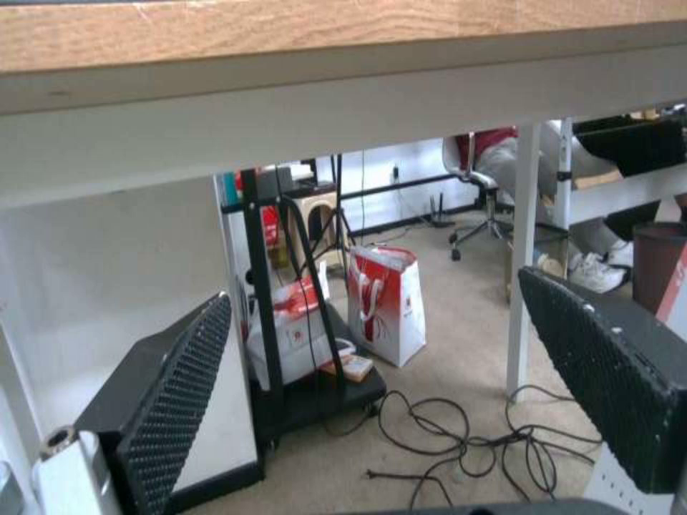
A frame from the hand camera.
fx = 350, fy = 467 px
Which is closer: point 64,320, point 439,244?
point 64,320
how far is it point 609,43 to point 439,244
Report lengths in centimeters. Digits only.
238.8
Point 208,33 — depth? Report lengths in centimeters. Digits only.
17.1
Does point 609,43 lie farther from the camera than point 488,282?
no
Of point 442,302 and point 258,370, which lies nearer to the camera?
point 258,370
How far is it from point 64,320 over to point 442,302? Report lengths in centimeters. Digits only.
150.5
